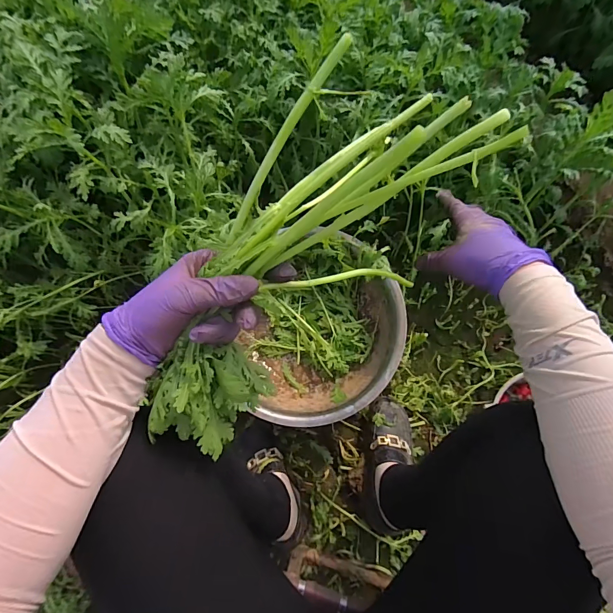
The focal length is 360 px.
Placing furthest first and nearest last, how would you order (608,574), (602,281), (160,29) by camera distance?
1. (602,281)
2. (160,29)
3. (608,574)

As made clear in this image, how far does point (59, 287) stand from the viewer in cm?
66.7

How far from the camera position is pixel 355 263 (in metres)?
0.672

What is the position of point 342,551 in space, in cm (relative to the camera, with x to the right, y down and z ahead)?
(6.4, 43.3, 64.0)

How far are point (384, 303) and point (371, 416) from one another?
8.56 inches

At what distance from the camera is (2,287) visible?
0.651 meters

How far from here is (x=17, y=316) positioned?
615 millimetres

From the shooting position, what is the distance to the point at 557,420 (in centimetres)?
27.0

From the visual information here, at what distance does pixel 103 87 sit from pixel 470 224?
643 millimetres

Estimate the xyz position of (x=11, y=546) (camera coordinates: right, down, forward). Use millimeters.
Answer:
(-193, 157, 237)

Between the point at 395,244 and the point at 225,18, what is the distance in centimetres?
54.0

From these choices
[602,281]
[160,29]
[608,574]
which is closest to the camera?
[608,574]

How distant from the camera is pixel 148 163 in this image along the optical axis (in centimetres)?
55.8

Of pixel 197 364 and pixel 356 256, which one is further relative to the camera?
pixel 356 256

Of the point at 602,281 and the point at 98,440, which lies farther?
the point at 602,281

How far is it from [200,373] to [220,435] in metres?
0.069

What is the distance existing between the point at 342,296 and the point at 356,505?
1.256ft

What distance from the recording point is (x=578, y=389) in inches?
10.25

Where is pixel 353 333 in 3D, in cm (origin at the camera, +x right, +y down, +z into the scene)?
(9.0, 5.2, 69.0)

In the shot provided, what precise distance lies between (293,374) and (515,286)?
482 millimetres

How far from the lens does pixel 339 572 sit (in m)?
0.623

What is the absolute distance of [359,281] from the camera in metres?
0.720
